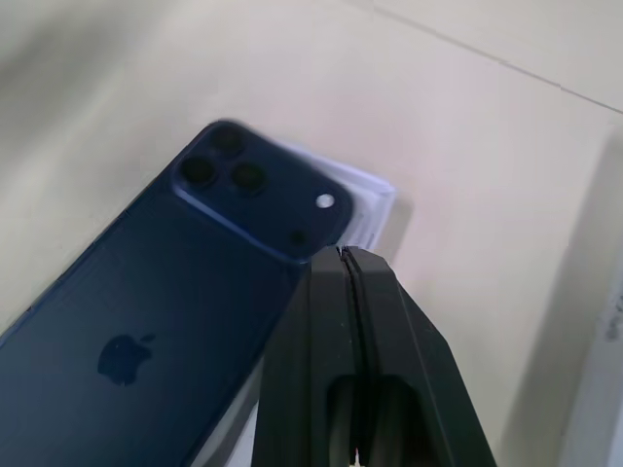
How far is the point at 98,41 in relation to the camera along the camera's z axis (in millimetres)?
223

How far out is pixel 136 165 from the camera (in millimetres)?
186

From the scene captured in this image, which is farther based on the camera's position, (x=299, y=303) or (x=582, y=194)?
(x=582, y=194)

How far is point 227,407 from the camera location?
0.427ft

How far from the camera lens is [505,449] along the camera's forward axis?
0.442 feet

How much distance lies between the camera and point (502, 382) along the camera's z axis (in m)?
0.144

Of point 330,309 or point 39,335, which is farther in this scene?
point 39,335

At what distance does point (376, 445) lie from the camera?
0.062 m

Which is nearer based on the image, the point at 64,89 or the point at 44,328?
the point at 44,328

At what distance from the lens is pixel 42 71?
0.214 meters

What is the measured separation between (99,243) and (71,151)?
0.070 meters

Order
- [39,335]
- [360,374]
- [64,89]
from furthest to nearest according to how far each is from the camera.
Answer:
[64,89] > [39,335] > [360,374]

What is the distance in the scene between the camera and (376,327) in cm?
6.4

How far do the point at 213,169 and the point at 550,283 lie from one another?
0.150m

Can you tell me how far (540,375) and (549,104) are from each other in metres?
0.139

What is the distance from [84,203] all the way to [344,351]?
164 millimetres

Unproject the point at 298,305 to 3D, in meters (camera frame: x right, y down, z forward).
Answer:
(-0.001, 0.013, 0.071)

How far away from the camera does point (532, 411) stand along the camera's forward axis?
0.140m

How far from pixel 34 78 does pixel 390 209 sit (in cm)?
20.8

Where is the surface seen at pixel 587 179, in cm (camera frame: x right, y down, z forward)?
(13.3, -2.6, 18.0)

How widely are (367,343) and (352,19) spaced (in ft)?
0.719

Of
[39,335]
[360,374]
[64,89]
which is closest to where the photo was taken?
[360,374]

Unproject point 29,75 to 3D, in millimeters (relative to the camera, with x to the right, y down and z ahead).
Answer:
(-155, -89, 213)
